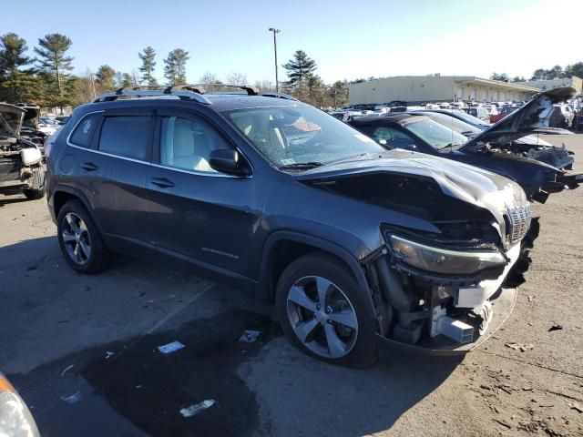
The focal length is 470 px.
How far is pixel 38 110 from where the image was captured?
37.7 ft

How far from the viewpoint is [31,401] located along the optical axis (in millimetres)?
3121

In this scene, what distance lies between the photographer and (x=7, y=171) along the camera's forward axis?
9367mm

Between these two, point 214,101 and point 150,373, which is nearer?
point 150,373

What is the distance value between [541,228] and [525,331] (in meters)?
3.55

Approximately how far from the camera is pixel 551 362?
3.38 metres

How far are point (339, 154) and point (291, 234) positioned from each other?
3.55ft

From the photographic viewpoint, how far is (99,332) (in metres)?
4.04

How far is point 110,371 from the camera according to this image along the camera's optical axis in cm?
343

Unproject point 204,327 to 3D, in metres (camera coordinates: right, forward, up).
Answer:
(-0.75, 4.11, -0.94)

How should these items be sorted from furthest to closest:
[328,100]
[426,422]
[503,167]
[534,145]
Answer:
[328,100]
[534,145]
[503,167]
[426,422]

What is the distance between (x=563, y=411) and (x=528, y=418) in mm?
232

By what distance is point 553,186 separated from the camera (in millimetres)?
6406

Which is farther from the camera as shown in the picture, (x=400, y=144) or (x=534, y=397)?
(x=400, y=144)

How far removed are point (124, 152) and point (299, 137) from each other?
1.82 meters

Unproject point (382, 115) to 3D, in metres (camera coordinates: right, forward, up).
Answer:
(1.66, 8.70, 1.90)

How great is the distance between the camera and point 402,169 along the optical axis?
10.0 feet

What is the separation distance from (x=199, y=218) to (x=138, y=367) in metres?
1.23

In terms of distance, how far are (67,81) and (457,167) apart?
237 ft

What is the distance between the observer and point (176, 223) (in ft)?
13.6

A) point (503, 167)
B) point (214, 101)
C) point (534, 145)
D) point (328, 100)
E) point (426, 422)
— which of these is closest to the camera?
point (426, 422)

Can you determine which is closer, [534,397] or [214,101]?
[534,397]

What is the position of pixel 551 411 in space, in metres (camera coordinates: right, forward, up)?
(1.57, 2.86, -1.17)
